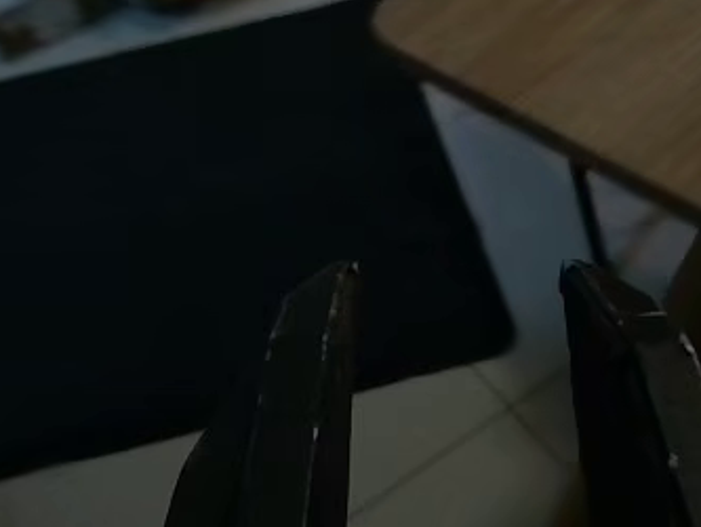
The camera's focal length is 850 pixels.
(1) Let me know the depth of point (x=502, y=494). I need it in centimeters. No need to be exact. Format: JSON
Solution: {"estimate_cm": 95}
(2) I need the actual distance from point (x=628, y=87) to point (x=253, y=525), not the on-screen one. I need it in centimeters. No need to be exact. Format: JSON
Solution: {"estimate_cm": 25}
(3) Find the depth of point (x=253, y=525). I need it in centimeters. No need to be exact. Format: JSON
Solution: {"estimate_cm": 7}
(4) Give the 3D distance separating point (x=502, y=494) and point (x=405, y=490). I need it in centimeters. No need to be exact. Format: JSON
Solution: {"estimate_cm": 11}
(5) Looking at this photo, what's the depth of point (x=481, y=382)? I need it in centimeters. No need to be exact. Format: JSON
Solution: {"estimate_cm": 105}
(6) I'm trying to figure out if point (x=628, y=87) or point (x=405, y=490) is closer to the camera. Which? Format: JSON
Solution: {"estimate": "point (x=628, y=87)"}
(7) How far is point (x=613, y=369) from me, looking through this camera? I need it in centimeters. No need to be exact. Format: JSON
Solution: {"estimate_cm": 9}
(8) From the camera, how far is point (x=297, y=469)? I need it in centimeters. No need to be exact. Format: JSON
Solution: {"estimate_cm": 7}
